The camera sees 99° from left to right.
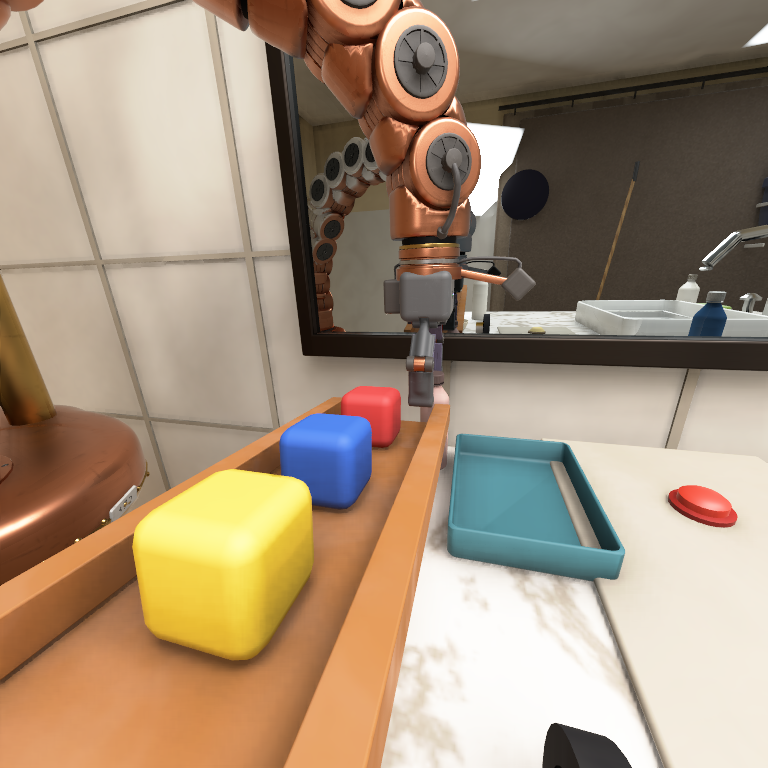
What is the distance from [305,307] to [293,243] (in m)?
0.111

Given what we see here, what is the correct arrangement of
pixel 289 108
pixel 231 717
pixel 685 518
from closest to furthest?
pixel 231 717
pixel 685 518
pixel 289 108

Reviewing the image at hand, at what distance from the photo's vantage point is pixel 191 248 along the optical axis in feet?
2.276

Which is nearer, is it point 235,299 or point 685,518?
point 685,518

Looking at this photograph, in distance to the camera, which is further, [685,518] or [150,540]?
[685,518]

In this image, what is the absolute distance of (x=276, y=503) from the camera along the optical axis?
0.415ft

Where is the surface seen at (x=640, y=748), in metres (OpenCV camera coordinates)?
(0.141, 0.200, 0.180)

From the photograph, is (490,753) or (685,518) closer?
(490,753)

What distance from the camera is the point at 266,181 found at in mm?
610

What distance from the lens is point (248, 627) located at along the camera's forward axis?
0.110m

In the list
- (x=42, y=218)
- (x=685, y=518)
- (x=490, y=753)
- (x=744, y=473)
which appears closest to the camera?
(x=490, y=753)

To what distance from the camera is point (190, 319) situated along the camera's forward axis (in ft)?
2.475

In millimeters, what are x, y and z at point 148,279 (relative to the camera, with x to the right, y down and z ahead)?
(-536, -238, 746)

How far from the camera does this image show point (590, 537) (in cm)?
30.8

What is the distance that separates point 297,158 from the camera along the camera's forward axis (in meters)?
0.542

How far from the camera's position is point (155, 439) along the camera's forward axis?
36.00 inches

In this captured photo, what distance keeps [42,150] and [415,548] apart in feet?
3.594

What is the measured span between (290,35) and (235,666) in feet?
1.288

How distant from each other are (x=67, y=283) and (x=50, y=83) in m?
0.401

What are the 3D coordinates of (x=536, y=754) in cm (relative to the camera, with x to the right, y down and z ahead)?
(8.3, 20.3, 17.9)

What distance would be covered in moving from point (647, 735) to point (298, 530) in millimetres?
236

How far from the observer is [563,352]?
53.0 cm

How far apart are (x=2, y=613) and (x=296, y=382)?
25.18 inches
